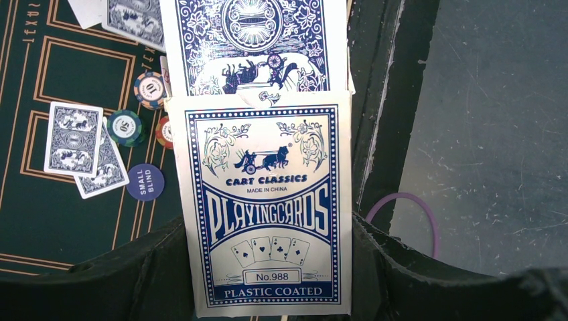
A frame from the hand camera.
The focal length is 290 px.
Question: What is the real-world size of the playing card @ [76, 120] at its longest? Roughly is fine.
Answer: approx. 3 inches

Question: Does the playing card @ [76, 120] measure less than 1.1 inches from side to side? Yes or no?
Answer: no

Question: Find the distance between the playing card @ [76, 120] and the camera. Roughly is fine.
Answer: approx. 14 inches

